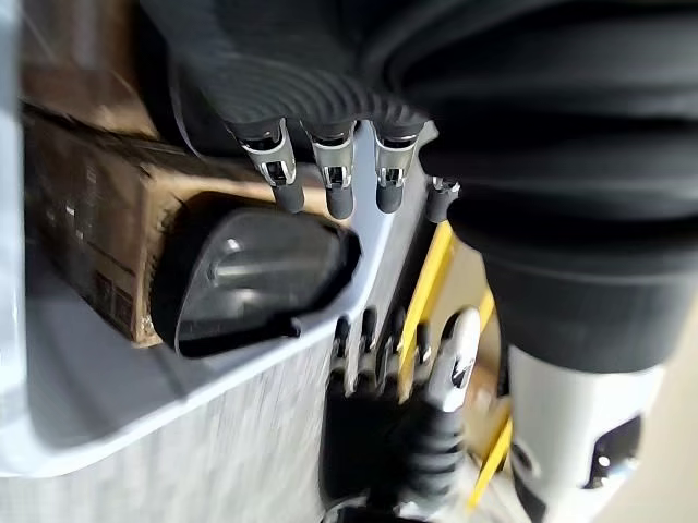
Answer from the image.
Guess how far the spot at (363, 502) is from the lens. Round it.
About 17 cm.
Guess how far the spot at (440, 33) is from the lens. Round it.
About 5 cm.
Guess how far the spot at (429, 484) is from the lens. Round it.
About 16 cm.
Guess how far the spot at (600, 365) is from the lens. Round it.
About 6 cm.
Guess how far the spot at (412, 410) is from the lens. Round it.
About 17 cm.
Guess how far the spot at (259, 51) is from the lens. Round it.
About 7 cm.
